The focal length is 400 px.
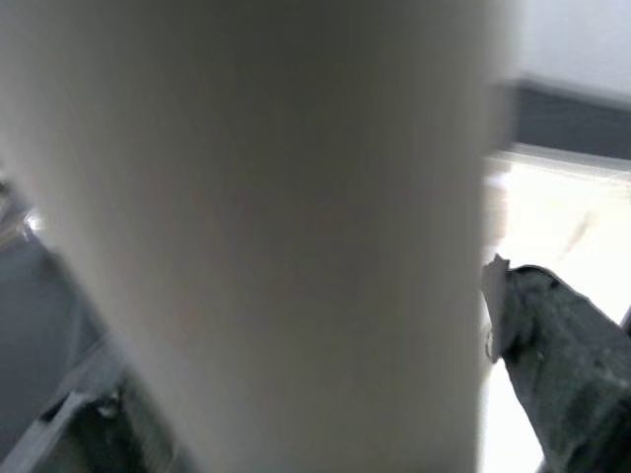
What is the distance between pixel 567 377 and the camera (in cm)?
6.8

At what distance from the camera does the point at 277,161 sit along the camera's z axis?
7.2 centimetres

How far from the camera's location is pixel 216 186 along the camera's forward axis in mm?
75

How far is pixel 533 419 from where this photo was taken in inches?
3.00

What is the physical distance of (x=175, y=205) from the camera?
8.0cm

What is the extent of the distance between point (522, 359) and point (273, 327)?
51 mm

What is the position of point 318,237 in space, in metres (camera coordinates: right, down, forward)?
(0.001, 0.001, 0.075)

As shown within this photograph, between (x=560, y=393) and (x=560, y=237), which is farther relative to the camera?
(x=560, y=237)

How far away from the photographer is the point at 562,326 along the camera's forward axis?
0.072 metres

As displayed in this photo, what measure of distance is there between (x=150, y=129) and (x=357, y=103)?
0.140 ft

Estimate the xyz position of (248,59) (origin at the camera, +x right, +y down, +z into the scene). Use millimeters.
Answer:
(-12, -30, 69)

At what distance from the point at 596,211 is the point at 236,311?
246 millimetres

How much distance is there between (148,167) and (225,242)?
0.028 metres

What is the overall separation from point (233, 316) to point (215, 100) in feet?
0.138

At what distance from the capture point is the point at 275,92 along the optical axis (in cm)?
6.9

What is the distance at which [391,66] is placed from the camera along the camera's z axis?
0.243ft

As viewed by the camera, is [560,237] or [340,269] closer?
[340,269]

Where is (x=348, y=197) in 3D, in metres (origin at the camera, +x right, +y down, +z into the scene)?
(0.006, -0.006, 0.074)

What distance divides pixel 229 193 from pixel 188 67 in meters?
0.024

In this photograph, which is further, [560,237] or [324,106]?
[560,237]

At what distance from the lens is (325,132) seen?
0.071m
